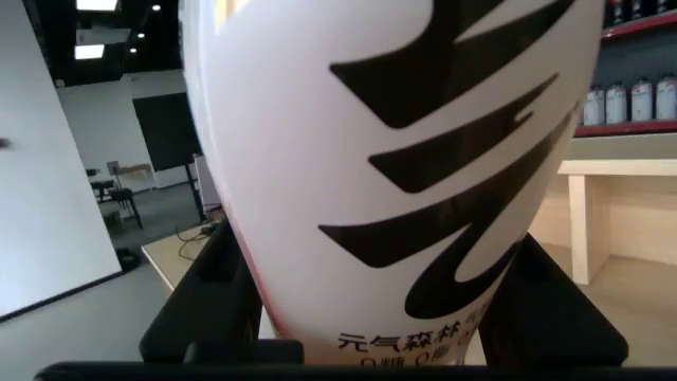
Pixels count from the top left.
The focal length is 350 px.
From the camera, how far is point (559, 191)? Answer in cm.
Depth: 51.3 centimeters.
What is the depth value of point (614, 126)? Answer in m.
1.646 meters, roughly.
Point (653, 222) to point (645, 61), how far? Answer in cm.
The distance is about 176.3 centimeters.
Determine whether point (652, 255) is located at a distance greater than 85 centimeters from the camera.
No
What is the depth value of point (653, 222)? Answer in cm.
Around 43.2 centimeters.
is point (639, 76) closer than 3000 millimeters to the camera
Yes
